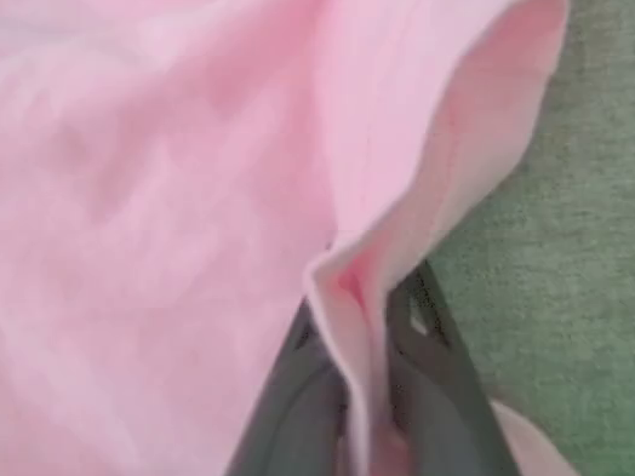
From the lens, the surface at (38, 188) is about 11.9 cm away.
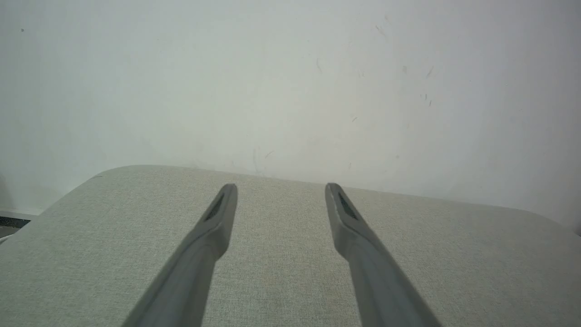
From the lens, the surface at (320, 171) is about 62.7 cm away.
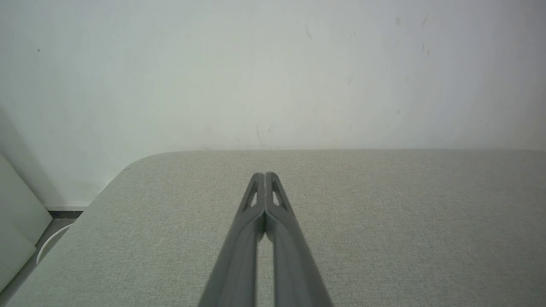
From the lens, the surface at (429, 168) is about 39.4 cm away.
